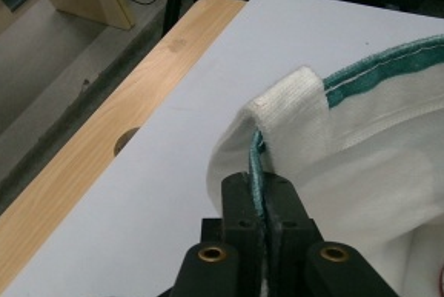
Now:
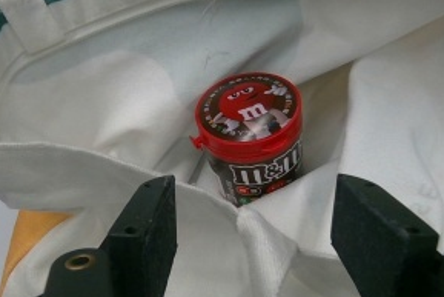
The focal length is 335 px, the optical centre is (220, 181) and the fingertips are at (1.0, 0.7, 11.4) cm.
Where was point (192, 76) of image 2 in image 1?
out of view
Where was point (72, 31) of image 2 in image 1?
[344, 137]
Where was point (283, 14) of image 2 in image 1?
out of view
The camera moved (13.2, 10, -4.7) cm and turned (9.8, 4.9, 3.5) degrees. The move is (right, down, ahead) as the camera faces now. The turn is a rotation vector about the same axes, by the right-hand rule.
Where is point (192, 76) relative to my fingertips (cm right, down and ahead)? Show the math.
In image 1: out of view, so can't triangulate
Estimated depth ~ 22.1 cm
Right of the camera = (x - centre x) * depth / focal length = (192 - 220) * 22.1 / 335 = -1.8 cm
Down from the camera = (y - centre y) * depth / focal length = (76 - 181) * 22.1 / 335 = -6.9 cm
Offset = (right, down, depth) - fingertips = (-1.8, -6.9, 22.1) - (1.0, 0.7, 11.4) = (-2.8, -7.6, 10.7) cm
Is that point where the fingertips would close? no
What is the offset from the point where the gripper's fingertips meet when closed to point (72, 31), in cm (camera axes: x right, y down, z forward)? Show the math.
In image 1: (344, 137)
Lens distortion: small
Without the rotation = (344, 137) rotated by (-9.8, -4.9, -3.5) degrees = (310, 189)
Disparity in x = 310 - 72 = 238 px
Pixels from centre = 310 - 220 = 90 px
Depth = (focal length * move right - pixels from centre * move ahead) / disparity = (335 * 13.2 - 90 * (-4.7)) / 238 = (4422 - (-423)) / 238 = 4845 / 238 = 20.4 cm
Right of the camera = (x - centre x) * depth / focal length = (72 - 220) * 20.4 / 335 = -9.0 cm
Down from the camera = (y - centre y) * depth / focal length = (31 - 181) * 20.4 / 335 = -9.1 cm
Offset = (right, down, depth) - fingertips = (-9.0, -9.1, 20.4) - (1.0, 0.7, 11.4) = (-10.0, -9.8, 9.0) cm
Is that point where the fingertips would close? no
